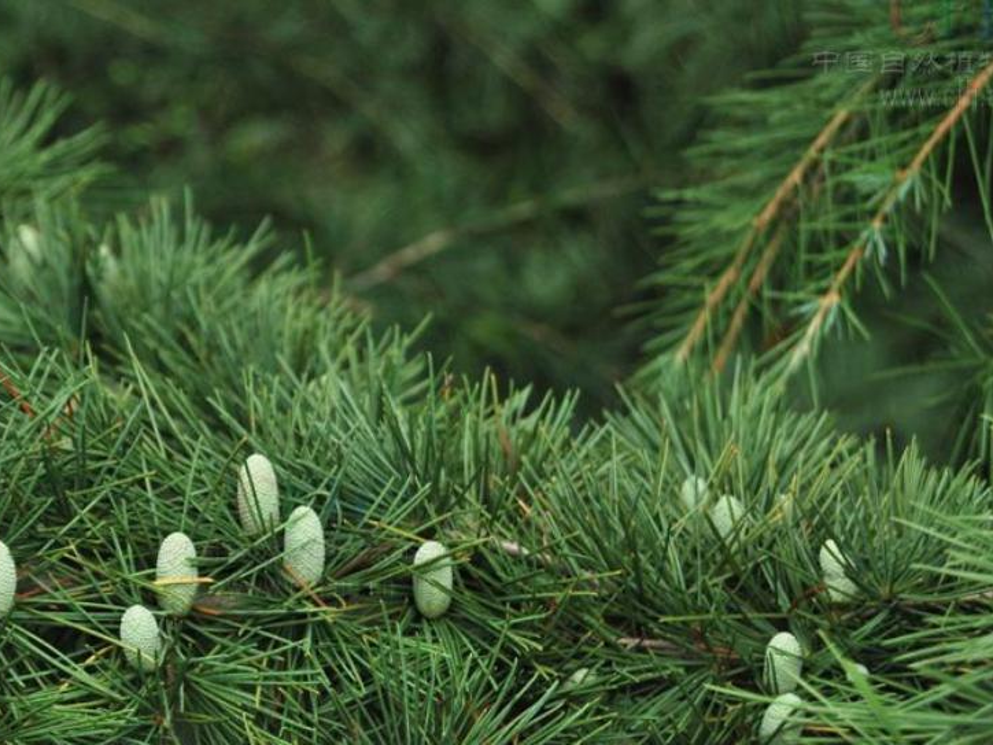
Hey, how wide's the upright young cone at (177, 574)? [mm] -> 15 mm.
What would a ruler say the upright young cone at (177, 574) is, lengthwise? [mm] -> 33 mm.
Can you tell me whether the drooping branch at (904, 181) or the upright young cone at (177, 574) is closer to the camera? -> The upright young cone.
